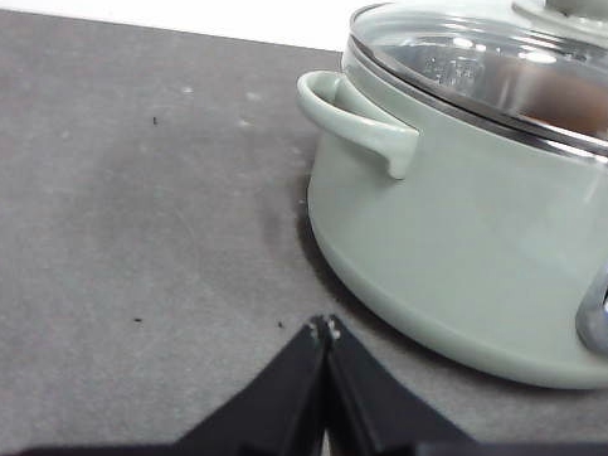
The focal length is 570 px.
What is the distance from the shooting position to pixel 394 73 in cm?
25.8

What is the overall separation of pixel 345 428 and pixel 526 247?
16.8 centimetres

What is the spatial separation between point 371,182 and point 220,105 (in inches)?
12.26

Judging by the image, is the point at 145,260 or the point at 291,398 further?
the point at 145,260

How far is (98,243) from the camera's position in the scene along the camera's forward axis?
0.339 metres

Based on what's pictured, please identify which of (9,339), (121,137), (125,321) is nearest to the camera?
(9,339)

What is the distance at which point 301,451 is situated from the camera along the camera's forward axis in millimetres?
96

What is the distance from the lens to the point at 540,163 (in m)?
0.222

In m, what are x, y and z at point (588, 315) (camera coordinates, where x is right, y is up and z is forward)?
(0.122, -0.038, 0.243)

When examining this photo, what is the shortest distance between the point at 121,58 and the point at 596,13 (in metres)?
0.475

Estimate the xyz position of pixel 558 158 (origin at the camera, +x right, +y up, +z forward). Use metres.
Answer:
(0.099, 0.027, 0.219)

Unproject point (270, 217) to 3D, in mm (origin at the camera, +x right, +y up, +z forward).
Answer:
(-23, 7, 394)

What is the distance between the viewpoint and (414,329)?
0.932 ft

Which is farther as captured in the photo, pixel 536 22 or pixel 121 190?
pixel 121 190

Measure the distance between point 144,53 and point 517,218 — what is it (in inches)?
20.29

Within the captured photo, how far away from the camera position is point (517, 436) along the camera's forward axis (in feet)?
0.887

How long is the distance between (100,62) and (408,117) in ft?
1.440

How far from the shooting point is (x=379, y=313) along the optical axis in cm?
30.0

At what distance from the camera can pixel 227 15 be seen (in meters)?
0.737

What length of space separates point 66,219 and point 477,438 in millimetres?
263

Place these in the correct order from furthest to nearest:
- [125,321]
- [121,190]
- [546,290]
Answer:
1. [121,190]
2. [125,321]
3. [546,290]

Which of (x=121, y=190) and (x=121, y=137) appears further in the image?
(x=121, y=137)

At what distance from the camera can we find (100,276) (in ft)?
1.038
